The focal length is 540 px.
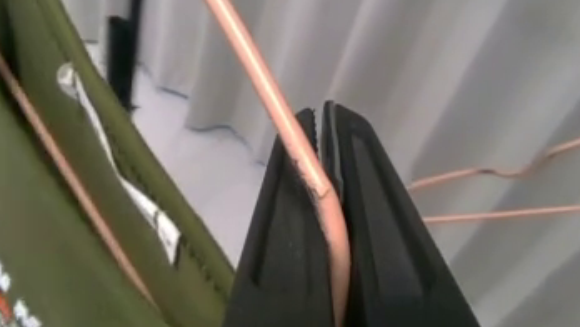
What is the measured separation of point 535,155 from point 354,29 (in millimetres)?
464

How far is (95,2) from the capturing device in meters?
1.658

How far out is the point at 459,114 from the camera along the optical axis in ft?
3.710

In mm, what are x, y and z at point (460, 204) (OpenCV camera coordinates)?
(391, 94, 1254)

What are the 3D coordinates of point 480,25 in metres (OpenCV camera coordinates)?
(0.363, -0.262, 1.025)

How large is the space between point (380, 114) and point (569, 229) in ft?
1.515

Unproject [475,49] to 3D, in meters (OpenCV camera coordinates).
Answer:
(0.358, -0.221, 1.042)

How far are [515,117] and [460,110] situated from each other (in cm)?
10.7

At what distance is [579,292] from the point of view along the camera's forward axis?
1226 millimetres

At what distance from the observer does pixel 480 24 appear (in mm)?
1024

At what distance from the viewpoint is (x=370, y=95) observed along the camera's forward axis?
125.5 cm

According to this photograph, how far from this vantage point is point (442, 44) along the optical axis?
1109 millimetres

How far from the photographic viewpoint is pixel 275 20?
1.334 metres

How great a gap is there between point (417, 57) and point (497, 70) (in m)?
0.177

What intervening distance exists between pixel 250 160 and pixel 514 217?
75.3 cm

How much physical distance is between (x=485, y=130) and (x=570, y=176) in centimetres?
18.3

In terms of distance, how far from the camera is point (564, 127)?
1002 millimetres

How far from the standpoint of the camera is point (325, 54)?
1.299 meters
